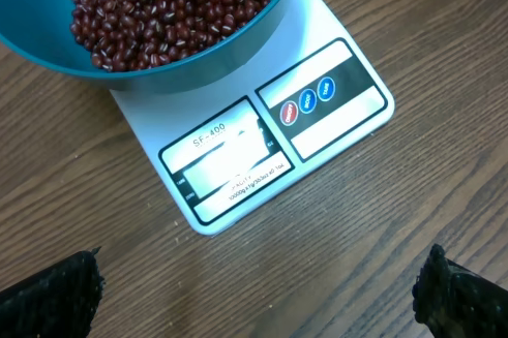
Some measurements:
Prompt: The scale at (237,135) is to the right of the end effector, true?
Response: No

